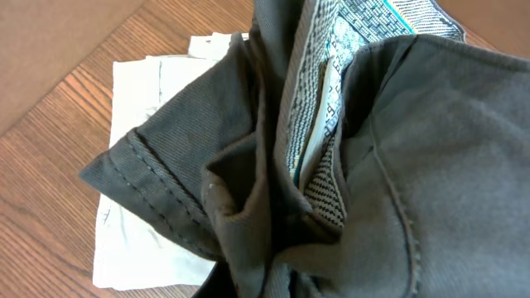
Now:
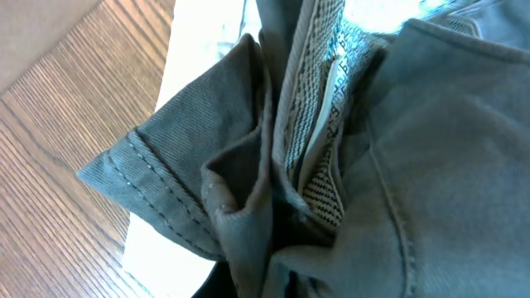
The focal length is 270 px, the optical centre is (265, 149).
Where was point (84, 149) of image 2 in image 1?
[45, 197]
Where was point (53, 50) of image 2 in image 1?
[17, 124]
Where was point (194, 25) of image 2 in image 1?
[128, 95]
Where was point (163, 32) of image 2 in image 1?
[106, 102]
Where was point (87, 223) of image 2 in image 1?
[50, 257]
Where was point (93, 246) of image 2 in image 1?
[57, 275]
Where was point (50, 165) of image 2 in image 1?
[16, 215]
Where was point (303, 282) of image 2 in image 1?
on the gripper
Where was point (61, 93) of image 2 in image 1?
[24, 156]
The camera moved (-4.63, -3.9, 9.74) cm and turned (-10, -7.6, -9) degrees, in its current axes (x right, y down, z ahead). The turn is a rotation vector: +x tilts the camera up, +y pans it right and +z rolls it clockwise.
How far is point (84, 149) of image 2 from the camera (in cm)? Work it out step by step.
Same point in image 1: (45, 197)
Lens distortion: small
With the camera's turn undone = (45, 197) rotated by (10, 7.6, 9) degrees = (99, 118)
Shift in y = 118 - 149 = -31 px
Pixels from centre = 118 - 149 = -31 px
Depth = (focal length · move down - pixels from centre · move ahead) / shift = (270 · (-3.9) - (-31) · 9.74) / (-31) = (-1053 - (-301.94)) / (-31) = -751.06 / (-31) = 24.2 cm
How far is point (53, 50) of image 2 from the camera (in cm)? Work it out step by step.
Same point in image 1: (17, 124)
Lens distortion: small
With the camera's turn undone = (17, 124) rotated by (10, 7.6, 9) degrees = (77, 46)
Shift in x = 77 - 53 = 24 px
Pixels from centre = 77 - 265 = -188 px
Depth = (focal length · move right - pixels from centre · move ahead) / shift = (270 · (-4.63) - (-188) · 9.74) / 24 = (-1250.1 - (-1831.12)) / 24 = 581.02 / 24 = 24.2 cm
